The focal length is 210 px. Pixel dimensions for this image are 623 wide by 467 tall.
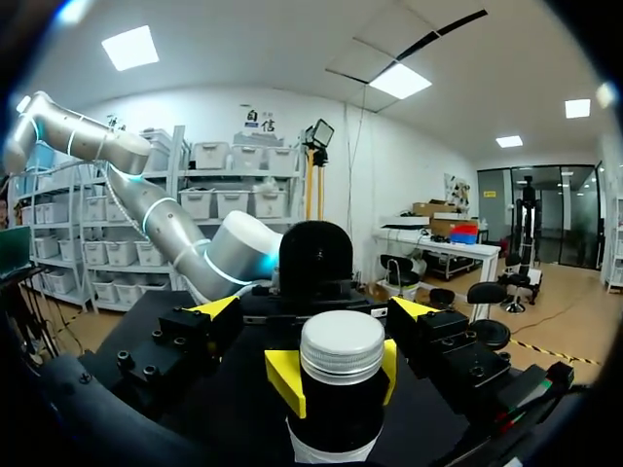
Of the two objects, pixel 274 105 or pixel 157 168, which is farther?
pixel 274 105

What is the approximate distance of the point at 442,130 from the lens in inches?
115.06

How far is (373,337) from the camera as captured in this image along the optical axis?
0.256ft

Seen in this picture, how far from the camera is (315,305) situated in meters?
0.171

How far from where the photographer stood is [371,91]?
2151 mm

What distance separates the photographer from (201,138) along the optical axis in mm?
1878

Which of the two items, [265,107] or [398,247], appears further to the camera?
[398,247]

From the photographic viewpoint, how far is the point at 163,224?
297mm

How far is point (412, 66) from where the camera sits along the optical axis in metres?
1.489

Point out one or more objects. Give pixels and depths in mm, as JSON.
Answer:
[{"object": "cap", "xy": [341, 344], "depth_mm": 74}]

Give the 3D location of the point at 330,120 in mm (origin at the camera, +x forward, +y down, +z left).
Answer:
(2420, -1423, -189)

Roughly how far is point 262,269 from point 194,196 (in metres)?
1.453

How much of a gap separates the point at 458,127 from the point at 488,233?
211.8cm

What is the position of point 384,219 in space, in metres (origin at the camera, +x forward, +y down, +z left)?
(2.391, -0.116, -0.834)

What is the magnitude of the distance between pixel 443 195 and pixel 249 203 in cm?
355.2

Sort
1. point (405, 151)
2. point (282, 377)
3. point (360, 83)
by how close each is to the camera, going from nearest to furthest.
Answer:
1. point (282, 377)
2. point (360, 83)
3. point (405, 151)

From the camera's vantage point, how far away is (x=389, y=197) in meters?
2.840

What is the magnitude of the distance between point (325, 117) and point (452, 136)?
104.72 inches
